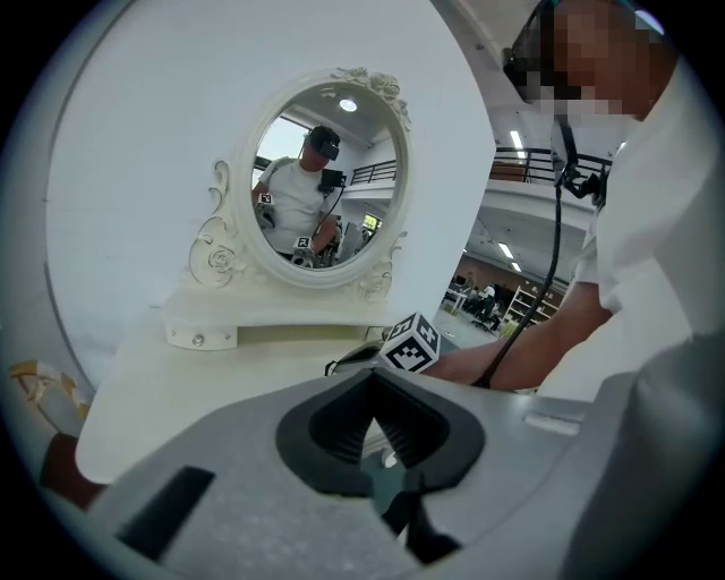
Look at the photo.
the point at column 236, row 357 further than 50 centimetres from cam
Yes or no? No
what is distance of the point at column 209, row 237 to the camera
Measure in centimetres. 32.0
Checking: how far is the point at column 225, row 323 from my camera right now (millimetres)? 317
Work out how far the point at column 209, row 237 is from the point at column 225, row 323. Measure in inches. 8.4
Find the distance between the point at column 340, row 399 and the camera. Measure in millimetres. 74
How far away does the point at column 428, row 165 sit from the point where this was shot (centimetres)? 58.5
